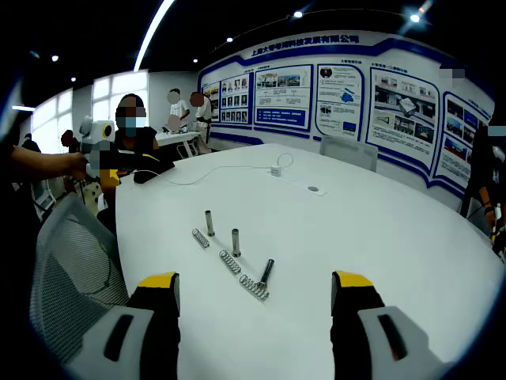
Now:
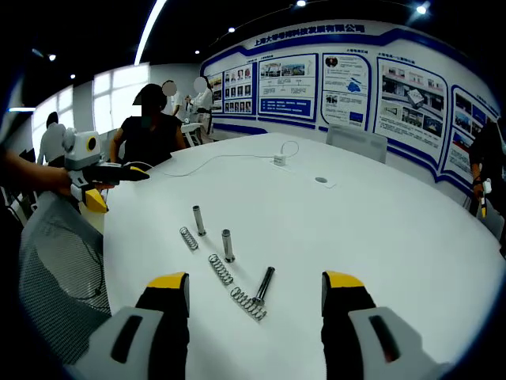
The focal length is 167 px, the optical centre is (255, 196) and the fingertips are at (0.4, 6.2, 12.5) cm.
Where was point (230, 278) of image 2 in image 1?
[238, 268]
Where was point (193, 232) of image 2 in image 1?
[204, 233]
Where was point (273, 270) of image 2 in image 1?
[273, 262]
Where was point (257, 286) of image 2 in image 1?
[261, 273]
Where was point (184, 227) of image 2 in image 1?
[196, 229]
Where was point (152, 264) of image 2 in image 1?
[167, 261]
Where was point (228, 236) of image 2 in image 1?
[237, 234]
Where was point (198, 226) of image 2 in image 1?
[208, 228]
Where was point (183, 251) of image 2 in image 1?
[196, 249]
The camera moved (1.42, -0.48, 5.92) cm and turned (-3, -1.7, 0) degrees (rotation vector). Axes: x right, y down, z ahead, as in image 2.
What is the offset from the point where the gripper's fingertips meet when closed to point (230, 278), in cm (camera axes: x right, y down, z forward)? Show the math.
Match in image 1: (238, 268)
Lens distortion: too large to triangulate
Depth: about 20.7 cm
Right of the camera: about -3.5 cm
Down from the camera: about 11.2 cm
Offset = (right, down, depth) - fingertips = (-3.5, 11.2, 20.7) - (0.4, 6.2, 12.5) = (-3.9, 5.0, 8.2) cm
Would closing now pinch that exact spot? no
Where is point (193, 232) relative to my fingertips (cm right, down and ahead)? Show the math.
Match in image 1: (204, 233)
Lens distortion: too large to triangulate
Depth: about 29.3 cm
Right of the camera: about -11.7 cm
Down from the camera: about 6.8 cm
Offset = (right, down, depth) - fingertips = (-11.7, 6.8, 29.3) - (0.4, 6.2, 12.5) = (-12.1, 0.6, 16.8) cm
Would closing now pinch that exact spot? no
